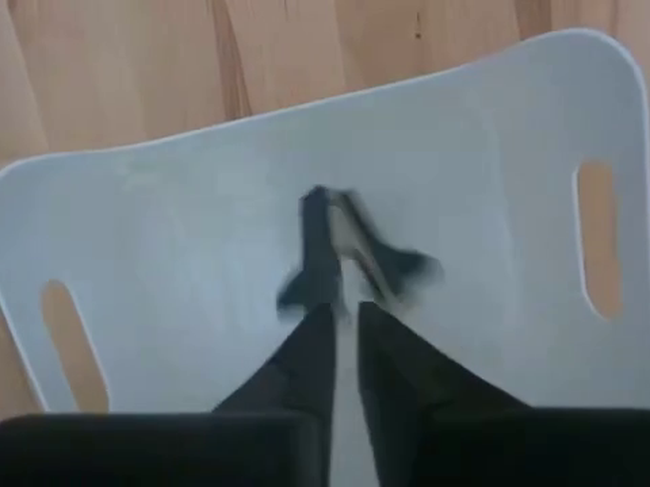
depth of pixel x=34, y=229
Approximately 137mm.
closest to cam between pixel x=406, y=171 and pixel x=643, y=374?
I'd say pixel x=643, y=374.
Depth estimate for pixel x=279, y=242, please.
Close to 201mm.
